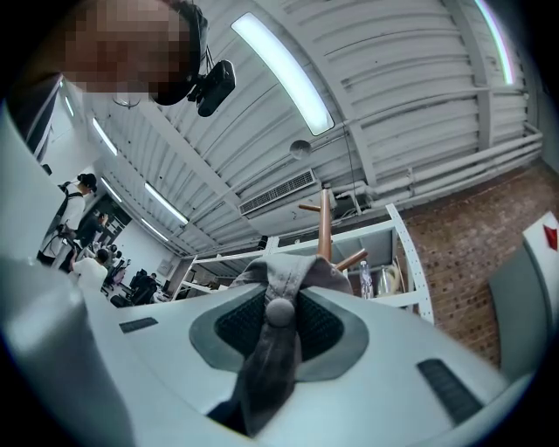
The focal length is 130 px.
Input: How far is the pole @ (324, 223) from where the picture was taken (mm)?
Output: It's roughly 352 mm from the lens.
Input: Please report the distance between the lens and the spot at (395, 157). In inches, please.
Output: I'd say 45.9 in.
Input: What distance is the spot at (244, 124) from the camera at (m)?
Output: I'd estimate 1.329 m.
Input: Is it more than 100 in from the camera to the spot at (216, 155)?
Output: No
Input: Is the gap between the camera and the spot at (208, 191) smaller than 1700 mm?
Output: No
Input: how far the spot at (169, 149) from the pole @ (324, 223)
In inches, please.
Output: They're about 109.3 in apart.
